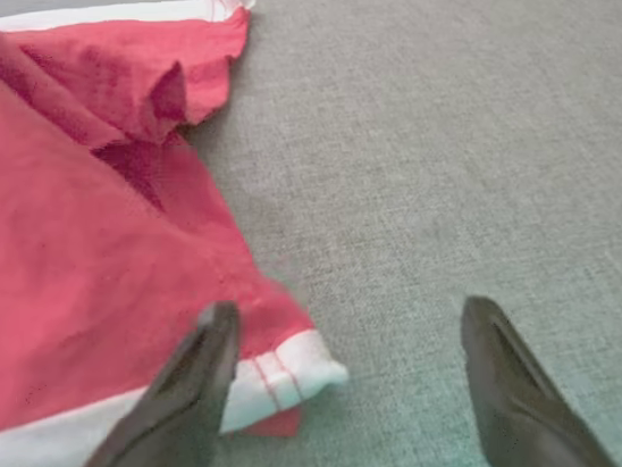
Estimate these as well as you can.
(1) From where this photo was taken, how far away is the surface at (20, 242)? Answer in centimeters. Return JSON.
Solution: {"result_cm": 12.0}
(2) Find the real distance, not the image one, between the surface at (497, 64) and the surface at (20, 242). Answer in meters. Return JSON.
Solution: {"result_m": 0.179}
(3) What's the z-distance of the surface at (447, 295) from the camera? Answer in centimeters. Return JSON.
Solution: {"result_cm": 14.3}
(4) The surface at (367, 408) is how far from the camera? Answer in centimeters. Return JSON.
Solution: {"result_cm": 12.5}
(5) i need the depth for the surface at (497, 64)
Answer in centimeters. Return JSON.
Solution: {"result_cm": 21.9}
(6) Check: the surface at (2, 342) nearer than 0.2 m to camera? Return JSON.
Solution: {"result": true}
